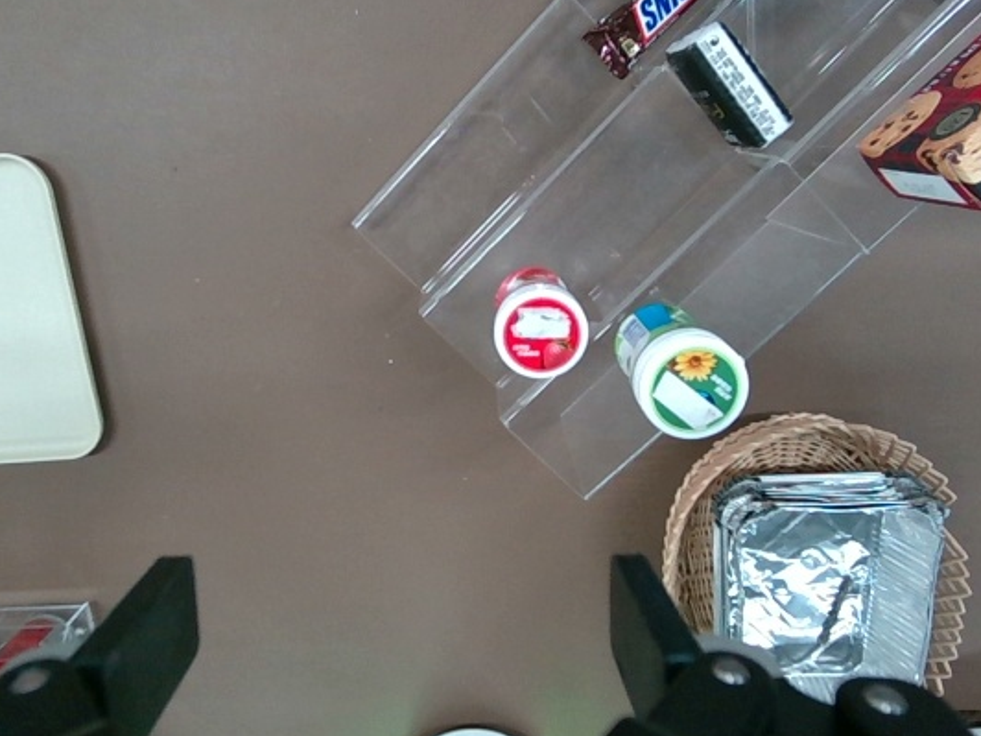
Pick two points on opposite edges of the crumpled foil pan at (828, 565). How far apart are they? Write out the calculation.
Actual size ≈ 16.5 cm
Edge pixels: (714, 587), (937, 587)
Size in the image = 937 − 714 = 223 px
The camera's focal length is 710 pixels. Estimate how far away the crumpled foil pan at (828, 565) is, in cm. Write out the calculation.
Depth = focal length × actual size ÷ size in the image = 710 × 16.5 ÷ 223 = 52.5 cm
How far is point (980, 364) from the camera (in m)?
0.58
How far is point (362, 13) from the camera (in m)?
0.54
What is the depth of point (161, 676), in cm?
12.3
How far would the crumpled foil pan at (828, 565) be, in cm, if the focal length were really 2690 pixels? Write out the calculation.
Depth = focal length × actual size ÷ size in the image = 2690 × 16.5 ÷ 223 = 199.0 cm
